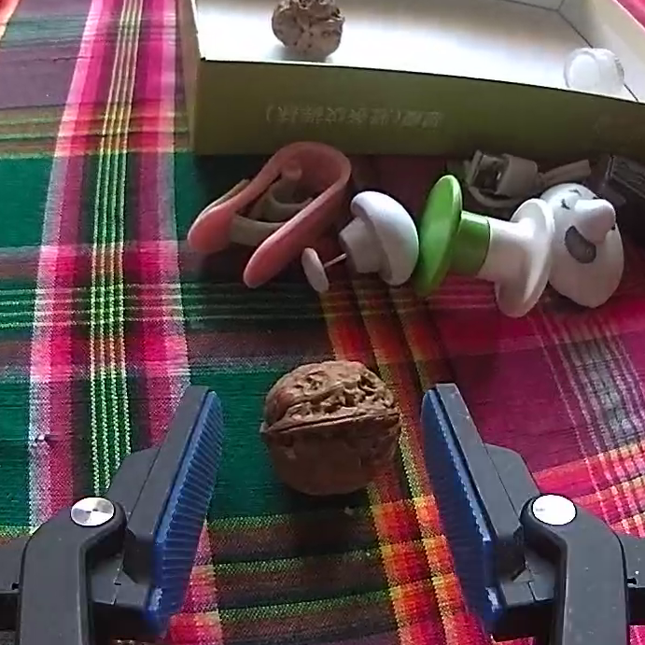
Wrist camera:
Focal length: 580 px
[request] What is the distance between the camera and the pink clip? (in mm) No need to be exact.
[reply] 166
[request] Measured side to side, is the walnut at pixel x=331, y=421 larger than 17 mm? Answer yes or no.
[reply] yes
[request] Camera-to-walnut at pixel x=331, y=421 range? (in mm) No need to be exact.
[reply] 108
